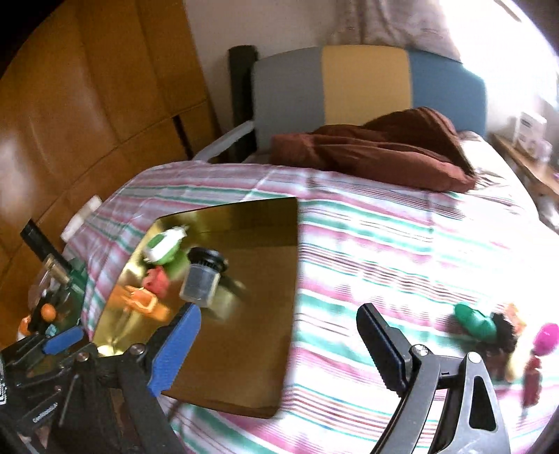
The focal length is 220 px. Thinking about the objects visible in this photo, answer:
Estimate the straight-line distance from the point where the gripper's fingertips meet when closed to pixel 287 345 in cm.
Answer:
11.5

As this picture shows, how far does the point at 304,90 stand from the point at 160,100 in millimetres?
827

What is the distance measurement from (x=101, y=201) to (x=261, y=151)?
2.878 feet

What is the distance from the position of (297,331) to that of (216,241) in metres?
0.207

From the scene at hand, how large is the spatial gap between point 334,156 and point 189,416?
0.519 m

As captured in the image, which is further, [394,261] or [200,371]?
[394,261]

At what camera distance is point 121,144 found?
31.22 inches

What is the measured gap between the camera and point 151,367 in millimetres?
58

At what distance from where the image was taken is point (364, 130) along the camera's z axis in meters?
0.528

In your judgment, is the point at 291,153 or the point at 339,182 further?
the point at 291,153

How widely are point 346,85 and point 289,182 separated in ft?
2.117

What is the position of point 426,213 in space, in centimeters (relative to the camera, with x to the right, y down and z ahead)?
(26.6, -5.4, 31.7)

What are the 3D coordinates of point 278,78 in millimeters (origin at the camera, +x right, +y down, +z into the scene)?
(0, -787, 797)

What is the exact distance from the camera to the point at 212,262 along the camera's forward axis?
0.264 metres

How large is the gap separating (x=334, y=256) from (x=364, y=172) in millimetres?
222

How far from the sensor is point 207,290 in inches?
10.11

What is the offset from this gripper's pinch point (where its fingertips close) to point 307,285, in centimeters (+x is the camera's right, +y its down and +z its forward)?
(3.6, 1.6, 13.7)

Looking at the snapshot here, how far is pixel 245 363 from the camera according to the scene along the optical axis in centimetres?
21.1

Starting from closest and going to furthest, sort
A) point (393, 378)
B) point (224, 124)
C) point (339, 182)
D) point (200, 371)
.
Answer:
point (393, 378), point (200, 371), point (339, 182), point (224, 124)

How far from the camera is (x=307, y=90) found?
0.775 m

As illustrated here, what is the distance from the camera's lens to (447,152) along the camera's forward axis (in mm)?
330

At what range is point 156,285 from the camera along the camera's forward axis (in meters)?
0.291

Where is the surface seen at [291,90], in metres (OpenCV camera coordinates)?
(0.060, -0.707, 0.809)

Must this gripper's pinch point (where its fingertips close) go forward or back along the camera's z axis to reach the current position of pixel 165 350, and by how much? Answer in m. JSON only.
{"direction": "back", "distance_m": 0.058}

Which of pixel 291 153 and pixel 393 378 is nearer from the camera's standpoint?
pixel 393 378

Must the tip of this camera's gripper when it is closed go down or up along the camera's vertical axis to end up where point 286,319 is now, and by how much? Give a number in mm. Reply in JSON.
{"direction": "down", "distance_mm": 51}

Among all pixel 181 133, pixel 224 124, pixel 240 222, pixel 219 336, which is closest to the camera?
pixel 219 336
